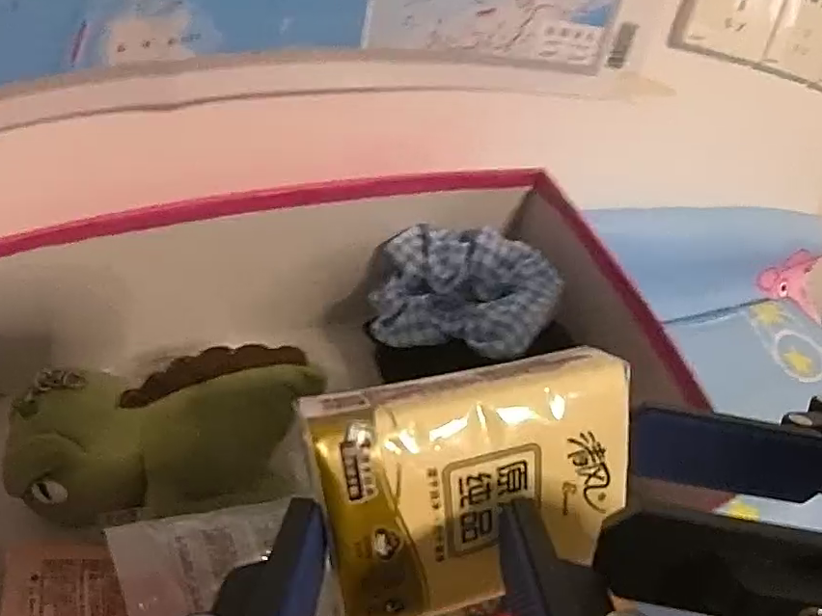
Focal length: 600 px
1. Numbering them 1 and 2 from the left in this photo, which gets number 1, the blue checked scrunchie or the green plush?
The green plush.
2. When swapping the blue checked scrunchie and the green plush, which object travels toward the left of the frame: the green plush or the blue checked scrunchie?
The blue checked scrunchie.
3. In standard image coordinates, where y grows downward, which of the green plush or the blue checked scrunchie has the smaller y value?
The blue checked scrunchie.
4. The pink-rimmed box at (267, 265) would fall on which page of a book spread, right or left, if the image is printed mirrored?
Right.
5. If you stood opposite the camera facing the lens, which side is the pink-rimmed box at (267, 265) on, left or right?
Right.
